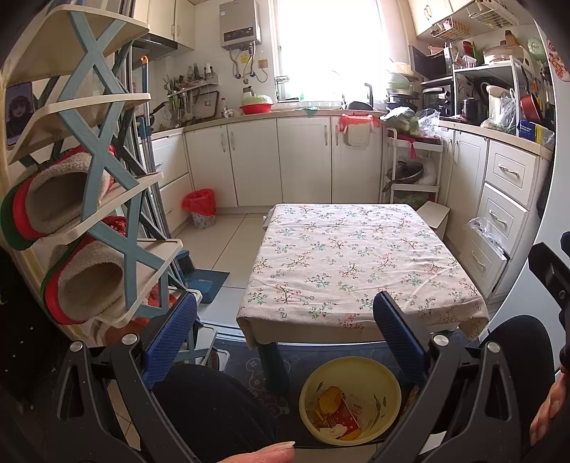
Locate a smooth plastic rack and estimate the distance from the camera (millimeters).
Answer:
(106,149), 222 millimeters

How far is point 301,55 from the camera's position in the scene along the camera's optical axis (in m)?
1.554

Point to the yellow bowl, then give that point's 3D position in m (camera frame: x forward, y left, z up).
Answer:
(389,385), at (0.362, -0.238, -0.346)

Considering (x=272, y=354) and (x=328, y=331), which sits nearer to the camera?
(x=328, y=331)

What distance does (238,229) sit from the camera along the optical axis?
1555 millimetres

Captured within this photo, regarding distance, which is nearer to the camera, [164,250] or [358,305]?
[358,305]

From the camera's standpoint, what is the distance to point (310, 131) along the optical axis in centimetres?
137.3

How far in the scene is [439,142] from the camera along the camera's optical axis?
1034 millimetres

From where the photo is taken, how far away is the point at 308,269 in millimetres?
466

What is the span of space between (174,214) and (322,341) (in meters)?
1.428

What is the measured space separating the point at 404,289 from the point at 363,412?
360 mm

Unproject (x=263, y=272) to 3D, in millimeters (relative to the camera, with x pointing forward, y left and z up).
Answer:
(460, 43, -86)

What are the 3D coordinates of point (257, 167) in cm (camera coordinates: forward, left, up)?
(155.5, 19.1, 47.1)

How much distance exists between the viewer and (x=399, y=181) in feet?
3.931

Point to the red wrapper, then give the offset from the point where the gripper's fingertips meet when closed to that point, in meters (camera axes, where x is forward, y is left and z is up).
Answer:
(347, 414), offset (0.258, -0.161, -0.422)

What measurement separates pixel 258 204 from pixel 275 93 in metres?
1.050

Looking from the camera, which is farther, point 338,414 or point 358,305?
point 338,414

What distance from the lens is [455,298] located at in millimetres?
316

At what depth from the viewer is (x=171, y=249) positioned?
431 mm

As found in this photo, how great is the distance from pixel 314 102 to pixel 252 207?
3.641ft

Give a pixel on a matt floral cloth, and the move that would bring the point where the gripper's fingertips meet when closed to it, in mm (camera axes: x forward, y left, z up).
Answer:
(356, 263), offset (338, -162, -35)
